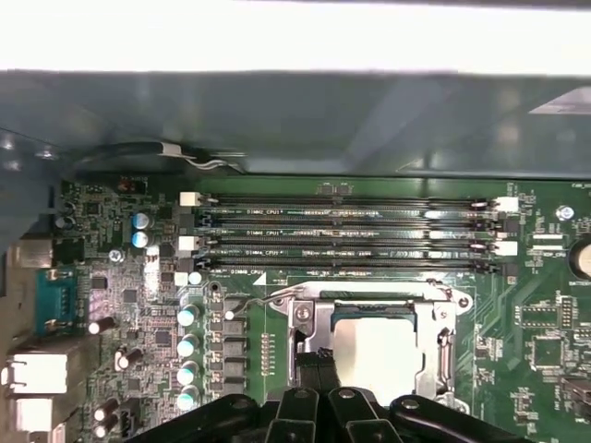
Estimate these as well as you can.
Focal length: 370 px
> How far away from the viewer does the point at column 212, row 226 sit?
about 179 mm
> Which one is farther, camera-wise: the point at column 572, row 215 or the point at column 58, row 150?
the point at column 572, row 215
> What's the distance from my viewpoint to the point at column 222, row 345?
about 183 mm
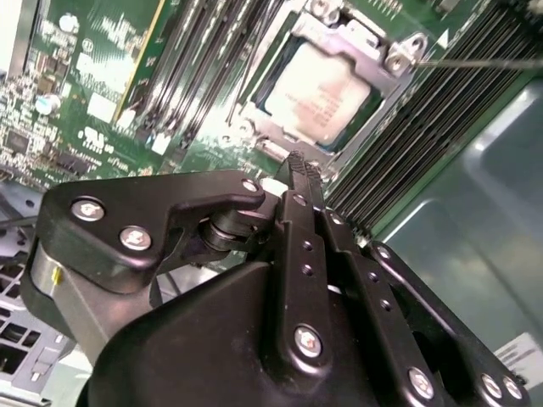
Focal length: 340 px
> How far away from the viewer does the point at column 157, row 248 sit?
about 71 mm
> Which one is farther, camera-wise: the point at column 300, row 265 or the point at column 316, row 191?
the point at column 316, row 191
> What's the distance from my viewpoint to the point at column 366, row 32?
about 154 mm
